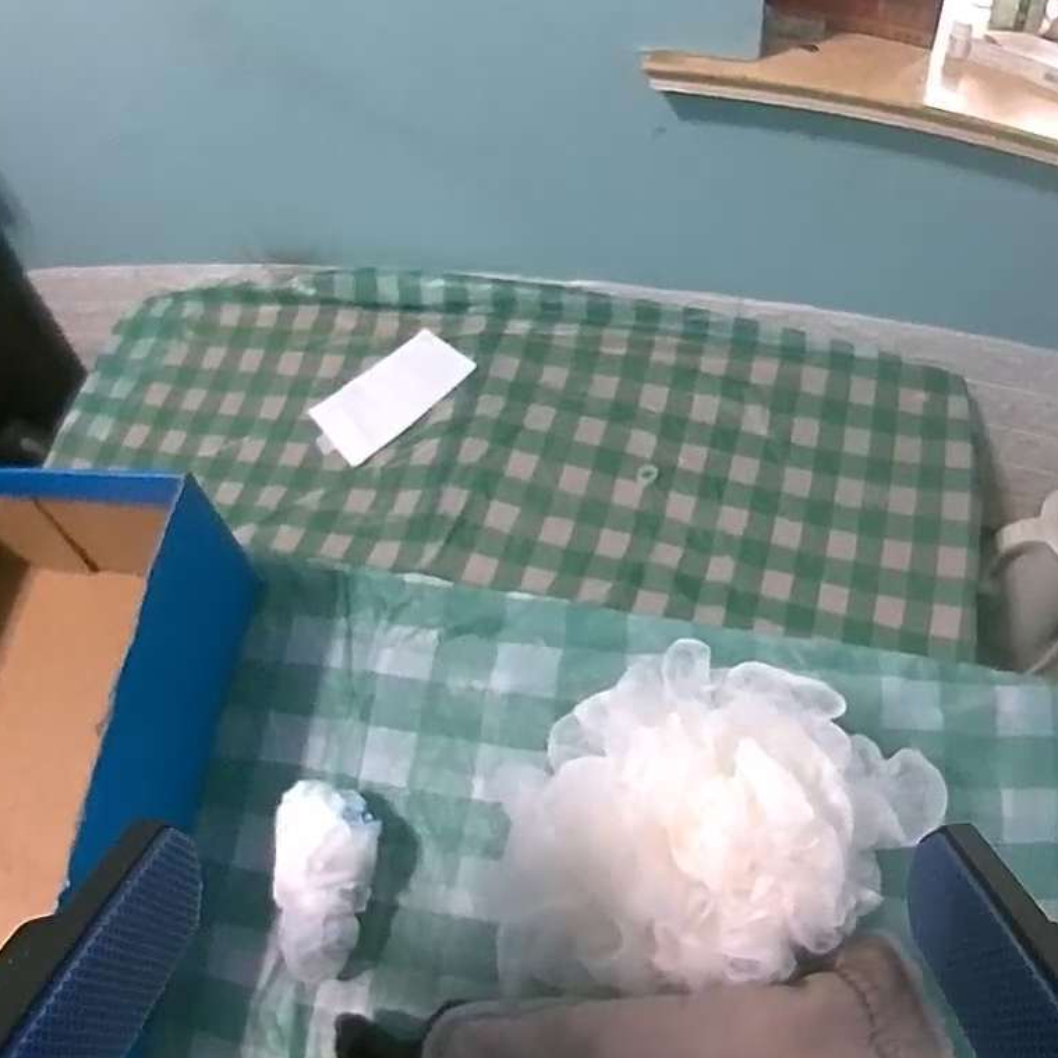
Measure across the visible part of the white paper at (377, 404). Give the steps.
Real size ≈ 18.5 cm
Endpoints: (328, 441), (452, 348)
Size in pixels = √((452 - 328)² + (441 - 348)²) = 155 px
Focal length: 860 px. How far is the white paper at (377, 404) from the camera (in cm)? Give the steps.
Distance from the camera = focal length · real size / size in pixels = 860 · 18.5 / 155 = 102.6 cm
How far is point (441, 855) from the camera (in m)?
0.41
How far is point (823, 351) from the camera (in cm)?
95.9
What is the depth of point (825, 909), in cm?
29.4
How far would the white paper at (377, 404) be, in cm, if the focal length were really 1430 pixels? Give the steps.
Distance from the camera = focal length · real size / size in pixels = 1430 · 18.5 / 155 = 170.7 cm
